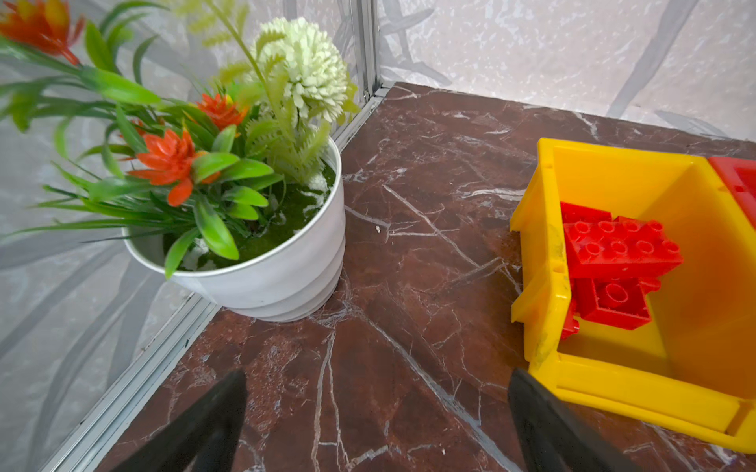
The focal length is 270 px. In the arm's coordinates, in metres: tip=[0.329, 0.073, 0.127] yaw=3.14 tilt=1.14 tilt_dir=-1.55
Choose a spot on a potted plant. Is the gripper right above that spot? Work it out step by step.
Potted plant: at (224, 199)
Where the gripper would land: (383, 425)
Gap right in the image ≈ -0.069 m
Gap up in the image ≈ 0.072 m
Image right, in the arm's axes = (cos(yaw), sin(yaw)) = (cos(3.14), sin(3.14)) = (-1.000, 0.002)
Image up, in the arm's axes = (-sin(yaw), cos(yaw)) = (-0.002, -1.000)
Move = gap right * image right + gap up * image up = -0.069 * (-1.000, 0.002) + 0.072 * (-0.002, -1.000) = (0.069, -0.072) m
Goal = tip + move = (0.329, 0.073) + (0.069, -0.072) = (0.398, 0.001) m
Length of the move = sqrt(0.069^2 + (-0.072)^2) = 0.100 m
Lined up (within 0.02 m)? 0.100 >= 0.02, so no
